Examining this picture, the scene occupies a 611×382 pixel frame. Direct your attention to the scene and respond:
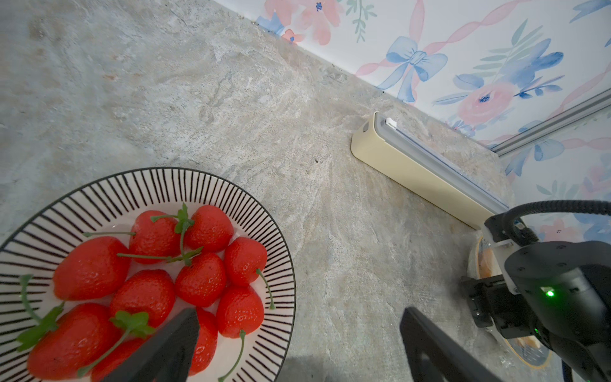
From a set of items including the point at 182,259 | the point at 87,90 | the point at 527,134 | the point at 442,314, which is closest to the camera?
the point at 182,259

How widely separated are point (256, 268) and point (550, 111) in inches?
35.49

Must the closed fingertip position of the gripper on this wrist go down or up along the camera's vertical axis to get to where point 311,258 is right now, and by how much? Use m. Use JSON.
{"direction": "down", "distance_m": 0.023}

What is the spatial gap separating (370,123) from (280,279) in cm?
25.7

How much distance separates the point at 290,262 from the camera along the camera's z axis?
20.6 cm

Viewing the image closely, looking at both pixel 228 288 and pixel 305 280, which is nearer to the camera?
pixel 228 288

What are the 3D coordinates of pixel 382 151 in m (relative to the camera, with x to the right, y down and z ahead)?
(0.129, -0.063, 0.338)

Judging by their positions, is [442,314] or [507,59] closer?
[442,314]

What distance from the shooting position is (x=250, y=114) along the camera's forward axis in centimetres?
29.9

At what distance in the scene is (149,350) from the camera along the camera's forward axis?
0.07m

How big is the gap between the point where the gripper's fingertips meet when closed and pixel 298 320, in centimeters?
15.4

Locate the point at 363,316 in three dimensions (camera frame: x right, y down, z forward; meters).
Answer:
(0.078, 0.142, 0.265)

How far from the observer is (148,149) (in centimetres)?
22.5

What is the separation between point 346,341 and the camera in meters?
0.24

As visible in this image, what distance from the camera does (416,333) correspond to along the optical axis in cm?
8.2

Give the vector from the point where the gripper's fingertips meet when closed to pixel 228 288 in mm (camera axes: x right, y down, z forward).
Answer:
(-62, 25, 89)

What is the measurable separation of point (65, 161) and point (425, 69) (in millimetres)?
632

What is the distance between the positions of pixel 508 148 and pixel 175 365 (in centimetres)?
99.3

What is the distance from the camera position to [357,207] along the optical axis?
12.82 inches

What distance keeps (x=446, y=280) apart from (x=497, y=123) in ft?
1.84

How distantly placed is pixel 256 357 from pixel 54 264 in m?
0.16

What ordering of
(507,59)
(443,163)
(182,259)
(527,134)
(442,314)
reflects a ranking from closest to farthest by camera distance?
(182,259), (442,314), (443,163), (507,59), (527,134)

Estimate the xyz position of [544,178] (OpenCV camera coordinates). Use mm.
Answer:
(730, -46, 641)

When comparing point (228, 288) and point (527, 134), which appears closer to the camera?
point (228, 288)

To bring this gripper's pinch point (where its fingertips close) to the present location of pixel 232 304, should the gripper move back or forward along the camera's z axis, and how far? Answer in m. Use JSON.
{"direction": "forward", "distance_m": 0.076}

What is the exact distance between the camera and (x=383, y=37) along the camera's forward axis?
43.0 centimetres

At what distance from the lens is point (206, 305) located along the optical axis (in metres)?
0.17
